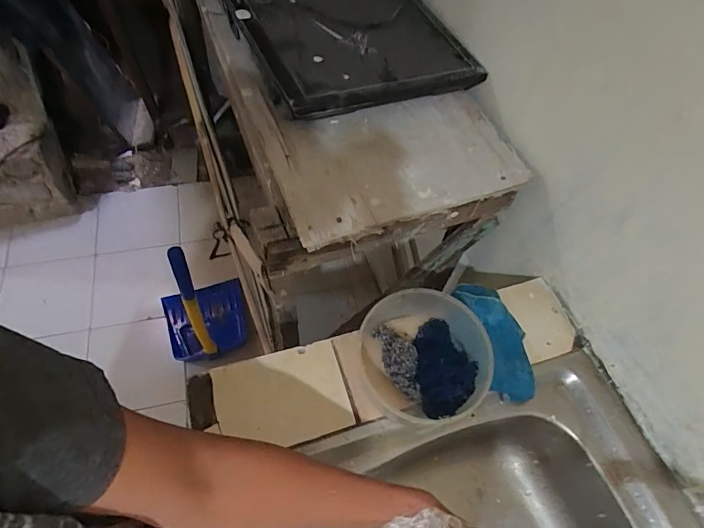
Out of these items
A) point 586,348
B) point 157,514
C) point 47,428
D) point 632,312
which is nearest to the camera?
point 47,428

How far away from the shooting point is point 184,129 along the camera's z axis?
1.896 m

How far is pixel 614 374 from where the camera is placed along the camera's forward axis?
62.2 cm

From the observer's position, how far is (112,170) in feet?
6.021

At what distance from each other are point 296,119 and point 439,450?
546 mm

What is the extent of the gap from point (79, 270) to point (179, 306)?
41.1 centimetres

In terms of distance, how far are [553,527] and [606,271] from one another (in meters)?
0.393

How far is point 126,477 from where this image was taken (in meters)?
0.271

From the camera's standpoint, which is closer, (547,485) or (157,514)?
(157,514)

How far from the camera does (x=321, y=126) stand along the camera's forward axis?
656 millimetres

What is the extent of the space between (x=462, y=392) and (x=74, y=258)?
1.575 m

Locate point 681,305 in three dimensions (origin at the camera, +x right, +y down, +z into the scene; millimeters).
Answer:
(386, 49, 505)

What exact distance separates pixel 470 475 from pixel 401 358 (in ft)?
0.883

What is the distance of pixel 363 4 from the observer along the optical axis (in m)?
0.716

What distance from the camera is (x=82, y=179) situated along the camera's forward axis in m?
1.811

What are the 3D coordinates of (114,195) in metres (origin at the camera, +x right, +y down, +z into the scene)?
(-0.995, -0.286, 1.804)

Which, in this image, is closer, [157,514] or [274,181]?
[157,514]

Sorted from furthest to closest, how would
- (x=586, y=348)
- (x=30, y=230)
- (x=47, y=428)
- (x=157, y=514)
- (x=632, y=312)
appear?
1. (x=30, y=230)
2. (x=586, y=348)
3. (x=632, y=312)
4. (x=157, y=514)
5. (x=47, y=428)

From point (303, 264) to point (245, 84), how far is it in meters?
0.321

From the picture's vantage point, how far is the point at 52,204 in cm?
167.6

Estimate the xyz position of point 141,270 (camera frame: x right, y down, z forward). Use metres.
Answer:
(-0.834, 0.025, 1.708)

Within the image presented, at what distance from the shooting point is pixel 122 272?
1.707 m
